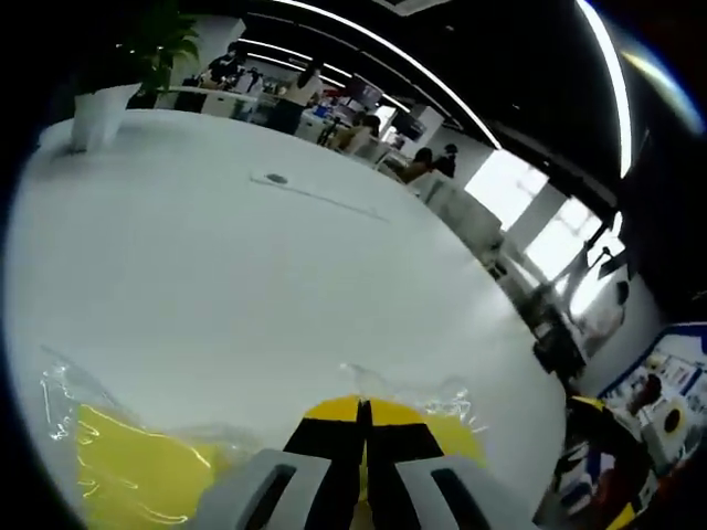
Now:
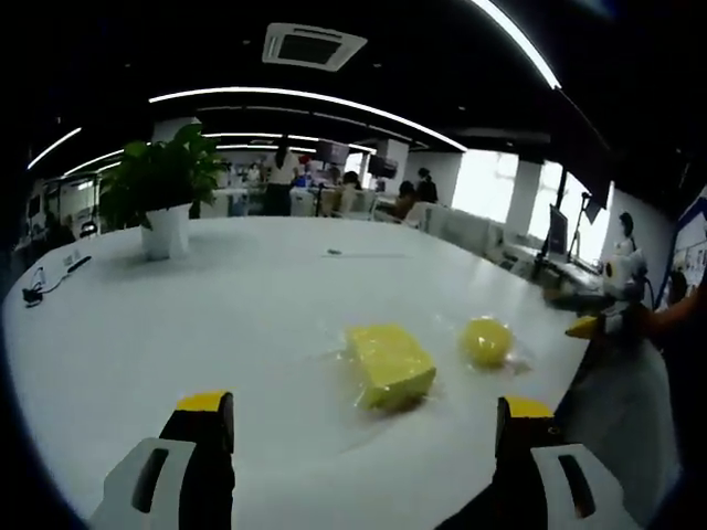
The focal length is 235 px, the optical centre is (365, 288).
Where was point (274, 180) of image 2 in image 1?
[289, 97]
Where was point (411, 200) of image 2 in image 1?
[424, 168]
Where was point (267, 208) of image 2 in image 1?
[270, 122]
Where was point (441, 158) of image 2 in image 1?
[471, 144]
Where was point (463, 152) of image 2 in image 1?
[495, 149]
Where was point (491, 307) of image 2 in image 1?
[474, 357]
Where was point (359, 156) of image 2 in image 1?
[391, 110]
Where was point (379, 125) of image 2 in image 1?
[423, 87]
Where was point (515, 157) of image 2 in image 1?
[544, 177]
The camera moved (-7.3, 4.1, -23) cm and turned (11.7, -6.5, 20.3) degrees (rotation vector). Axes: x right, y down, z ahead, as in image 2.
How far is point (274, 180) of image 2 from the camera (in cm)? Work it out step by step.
Same point in image 1: (289, 97)
Lens distortion: too large to triangulate
Estimated depth ≈ 240.9 cm
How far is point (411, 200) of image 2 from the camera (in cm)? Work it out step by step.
Same point in image 1: (424, 168)
Lens distortion: too large to triangulate
Estimated depth ≈ 322.4 cm
